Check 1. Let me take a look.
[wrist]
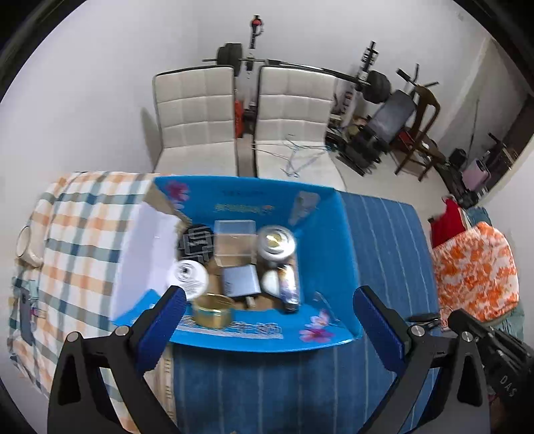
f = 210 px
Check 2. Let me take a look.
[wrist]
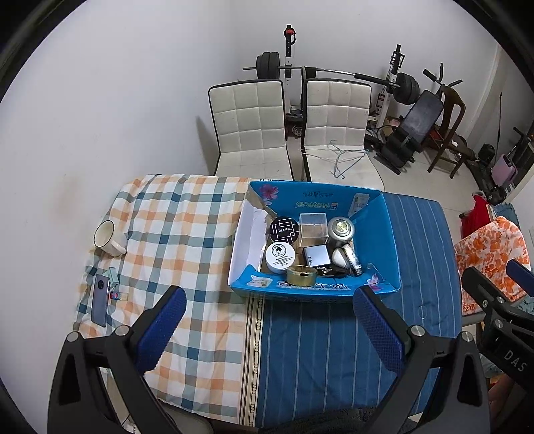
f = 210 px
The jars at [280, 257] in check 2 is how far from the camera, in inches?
Somewhere near 18.0 inches.
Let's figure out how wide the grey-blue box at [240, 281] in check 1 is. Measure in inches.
2.4 inches or so.
